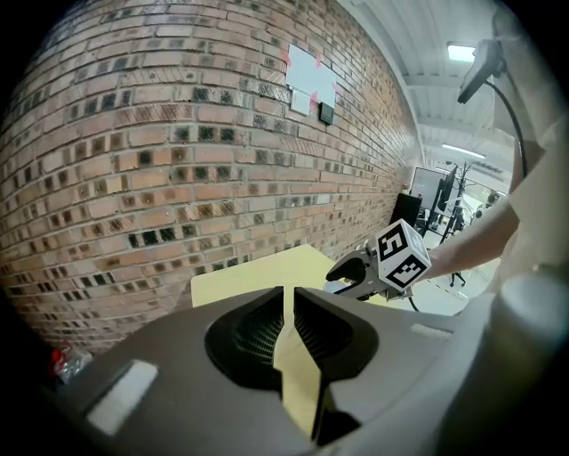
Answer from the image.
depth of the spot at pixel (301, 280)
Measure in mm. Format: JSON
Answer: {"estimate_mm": 507}
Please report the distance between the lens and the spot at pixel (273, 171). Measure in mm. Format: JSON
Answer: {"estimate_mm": 495}
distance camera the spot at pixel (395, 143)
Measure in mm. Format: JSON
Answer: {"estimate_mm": 1138}
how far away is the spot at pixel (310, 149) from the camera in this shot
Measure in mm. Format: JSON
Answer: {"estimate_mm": 552}
